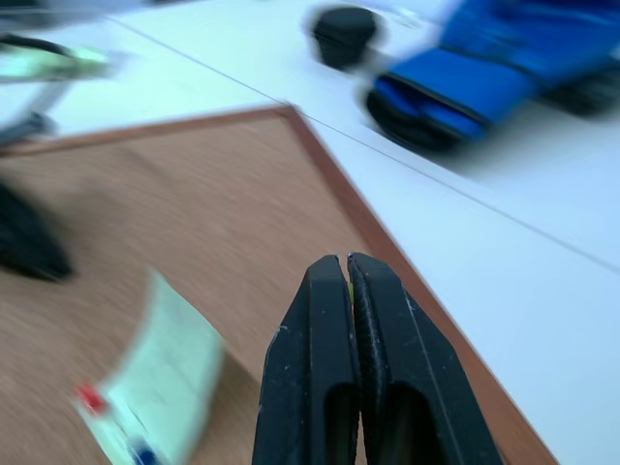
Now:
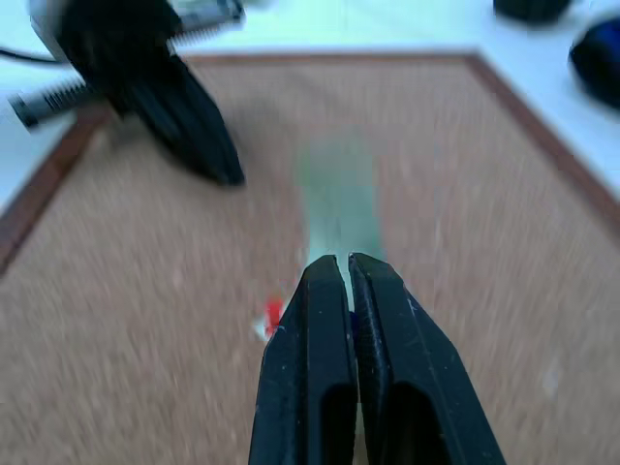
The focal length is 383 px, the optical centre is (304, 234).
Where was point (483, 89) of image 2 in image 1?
[294, 142]
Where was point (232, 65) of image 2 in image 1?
[63, 147]
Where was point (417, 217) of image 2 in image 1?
[229, 275]
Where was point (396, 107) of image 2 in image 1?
[218, 170]
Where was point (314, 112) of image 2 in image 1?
[143, 188]
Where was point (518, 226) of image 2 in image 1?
[311, 266]
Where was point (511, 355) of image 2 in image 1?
hidden
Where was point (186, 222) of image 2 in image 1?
[15, 325]
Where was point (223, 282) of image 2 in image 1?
[53, 376]
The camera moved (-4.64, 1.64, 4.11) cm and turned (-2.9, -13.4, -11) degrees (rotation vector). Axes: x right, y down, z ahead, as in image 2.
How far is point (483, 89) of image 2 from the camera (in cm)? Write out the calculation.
In image 1: (294, 142)
Lens distortion: small
With the camera's turn undone = (294, 142) rotated by (2.9, 13.4, 11) degrees = (405, 127)
Disparity in x = 405 - 483 = -78 px
Pixels from centre = 405 - 304 = 101 px
Depth = (focal length × move right - pixels from centre × move ahead) / disparity = (383 × (-4.64) - 101 × 4.11) / (-78) = (-1777.12 - 415.11) / (-78) = -2192.23 / (-78) = 28.1 cm
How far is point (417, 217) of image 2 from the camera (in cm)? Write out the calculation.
In image 1: (229, 275)
Lens distortion: small
With the camera's turn undone = (229, 275) rotated by (2.9, 13.4, 11) degrees = (315, 249)
Disparity in x = 315 - 417 = -102 px
Pixels from centre = 315 - 304 = 11 px
Depth = (focal length × move right - pixels from centre × move ahead) / disparity = (383 × (-4.64) - 11 × 4.11) / (-102) = (-1777.12 - 45.21) / (-102) = -1822.33 / (-102) = 17.9 cm
